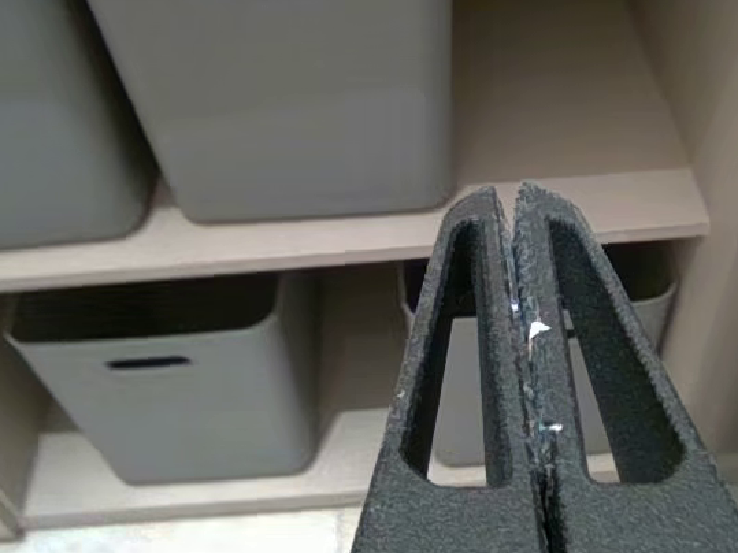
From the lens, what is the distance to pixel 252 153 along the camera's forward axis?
68.3 cm

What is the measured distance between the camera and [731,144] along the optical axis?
63.5 centimetres

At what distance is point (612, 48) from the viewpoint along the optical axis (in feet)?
2.83

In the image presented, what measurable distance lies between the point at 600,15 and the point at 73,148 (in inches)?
21.23

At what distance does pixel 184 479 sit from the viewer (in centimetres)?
104.7

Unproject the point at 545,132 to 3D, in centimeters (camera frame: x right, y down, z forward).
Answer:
(15.9, -13.0, 79.2)

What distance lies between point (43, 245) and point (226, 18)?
28.1cm

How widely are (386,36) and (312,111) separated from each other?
0.09m

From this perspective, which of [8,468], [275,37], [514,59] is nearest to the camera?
[275,37]

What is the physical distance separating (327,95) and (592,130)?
27.5cm

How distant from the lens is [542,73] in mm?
846

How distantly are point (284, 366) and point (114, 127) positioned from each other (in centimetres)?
30.4

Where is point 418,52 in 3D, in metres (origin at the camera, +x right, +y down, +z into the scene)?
(0.033, -0.152, 0.601)

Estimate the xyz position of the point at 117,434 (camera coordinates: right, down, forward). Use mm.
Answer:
(-262, 165, 960)

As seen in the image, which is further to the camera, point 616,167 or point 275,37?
point 616,167

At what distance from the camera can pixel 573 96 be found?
0.82 metres

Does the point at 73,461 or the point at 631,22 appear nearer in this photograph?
the point at 631,22

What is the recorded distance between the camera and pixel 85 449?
1100mm

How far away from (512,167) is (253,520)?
0.55m

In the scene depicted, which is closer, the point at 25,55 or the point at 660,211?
the point at 25,55

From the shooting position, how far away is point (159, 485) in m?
1.06

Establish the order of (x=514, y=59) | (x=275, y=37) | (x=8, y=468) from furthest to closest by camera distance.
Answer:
(x=8, y=468) > (x=514, y=59) > (x=275, y=37)

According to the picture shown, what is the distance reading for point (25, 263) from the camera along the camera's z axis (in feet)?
2.46
